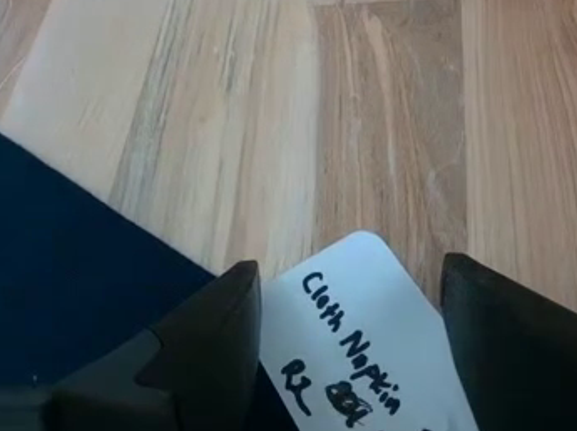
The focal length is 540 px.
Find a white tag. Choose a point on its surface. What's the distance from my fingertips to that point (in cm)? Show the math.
Where the fingertips would meet: pixel (348, 281), depth ≈ 11.0 cm
White tag: pixel (353, 338), depth ≈ 10.5 cm
Forward = object depth - fingertip depth = 10.5 - 11.0 = -0.5 cm
Right of the fingertips ≈ 0.1 cm
Down from the fingertips ≈ 1.0 cm
Total distance = sqrt(forward^2 + right^2 + down^2) = sqrt((-0.5)^2 + 0.1^2 + 1.0^2) = 1.1 cm
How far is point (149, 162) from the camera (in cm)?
14.4
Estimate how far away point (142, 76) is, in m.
0.159
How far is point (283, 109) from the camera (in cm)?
14.3
